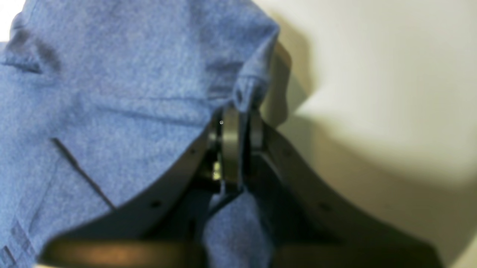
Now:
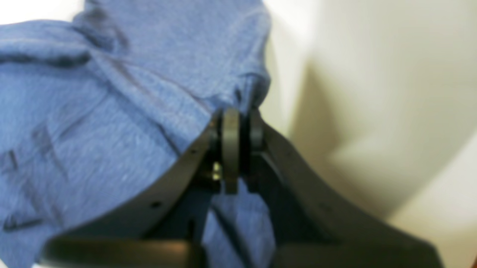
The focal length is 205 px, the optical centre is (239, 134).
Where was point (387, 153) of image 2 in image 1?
hidden
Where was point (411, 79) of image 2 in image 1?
[430, 115]
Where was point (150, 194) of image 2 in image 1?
on the gripper
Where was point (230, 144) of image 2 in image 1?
moved
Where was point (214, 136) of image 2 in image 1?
on the gripper
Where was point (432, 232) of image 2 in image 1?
out of view
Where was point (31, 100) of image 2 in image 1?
out of view
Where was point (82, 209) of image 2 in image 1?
out of view
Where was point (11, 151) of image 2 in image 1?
out of view
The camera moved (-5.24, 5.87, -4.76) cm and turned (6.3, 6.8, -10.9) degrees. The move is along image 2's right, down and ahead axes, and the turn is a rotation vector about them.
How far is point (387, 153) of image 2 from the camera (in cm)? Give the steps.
Same point in image 1: hidden, so can't triangulate
Estimated depth ≈ 14.7 cm
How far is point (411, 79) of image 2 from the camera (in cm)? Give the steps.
Same point in image 1: (430, 115)
Lens distortion: small
With the camera's turn undone = (430, 115) rotated by (-6.3, -6.8, 10.9) degrees = (388, 169)
Parallax in y = 169 - 79 = 90 px
Pixels from centre = 169 - 134 = 35 px
Depth = (focal length × move down - pixels from centre × move ahead) / parallax = (205 × 5.87 - 35 × (-4.76)) / 90 = (1203.35 - (-166.6)) / 90 = 1369.95 / 90 = 15.2 cm
